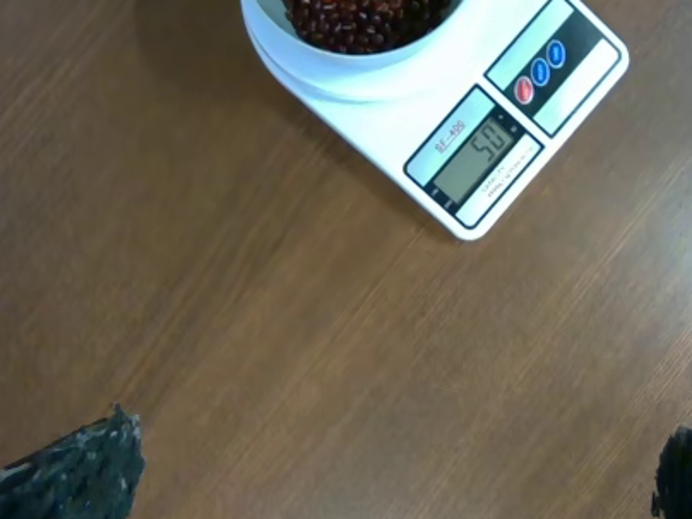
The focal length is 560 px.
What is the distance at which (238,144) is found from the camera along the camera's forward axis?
35.9 centimetres

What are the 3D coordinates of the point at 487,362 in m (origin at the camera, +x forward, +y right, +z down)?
(0.334, 0.087, 0.063)

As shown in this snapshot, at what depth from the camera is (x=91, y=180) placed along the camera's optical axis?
0.37 meters

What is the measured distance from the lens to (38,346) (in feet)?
1.21

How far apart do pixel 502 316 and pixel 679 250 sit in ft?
0.38

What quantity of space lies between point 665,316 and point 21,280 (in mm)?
403

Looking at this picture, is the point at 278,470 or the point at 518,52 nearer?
the point at 518,52

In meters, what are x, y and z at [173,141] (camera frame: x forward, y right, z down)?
(0.365, -0.107, -0.075)

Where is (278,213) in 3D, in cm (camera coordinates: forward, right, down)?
(35.4, -4.1, -2.9)

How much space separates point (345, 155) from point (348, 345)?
0.12 metres

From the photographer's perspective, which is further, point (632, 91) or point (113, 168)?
point (113, 168)

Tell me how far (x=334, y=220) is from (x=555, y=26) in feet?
0.58

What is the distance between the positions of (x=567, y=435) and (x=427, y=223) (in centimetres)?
15.6

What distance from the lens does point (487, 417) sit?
33.3cm

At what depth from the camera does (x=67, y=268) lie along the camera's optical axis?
1.213ft

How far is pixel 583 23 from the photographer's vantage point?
31.5cm

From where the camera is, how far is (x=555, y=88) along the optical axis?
318 millimetres

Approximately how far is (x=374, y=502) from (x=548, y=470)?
0.356ft

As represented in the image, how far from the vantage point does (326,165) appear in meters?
0.35

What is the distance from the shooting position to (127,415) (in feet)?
1.18
